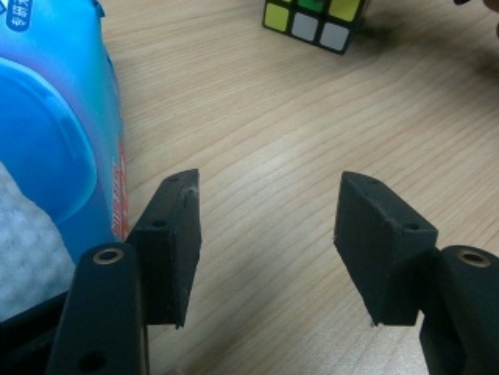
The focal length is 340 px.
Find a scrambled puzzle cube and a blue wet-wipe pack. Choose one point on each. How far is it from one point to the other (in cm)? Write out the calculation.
Scrambled puzzle cube: at (320, 21), depth: about 19.7 cm
Blue wet-wipe pack: at (10, 66), depth: about 9.2 cm
Difference in the image plane: about 12.8 cm
Depth difference = 19.7 - 9.2 = 10.5 cm
Total distance = sqrt(difference in the image plane^2 + depth difference^2) = sqrt(12.8^2 + 10.5^2) = 16.6 cm
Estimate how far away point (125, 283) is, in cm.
6.1
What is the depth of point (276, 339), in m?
0.12
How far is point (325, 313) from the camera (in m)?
0.13
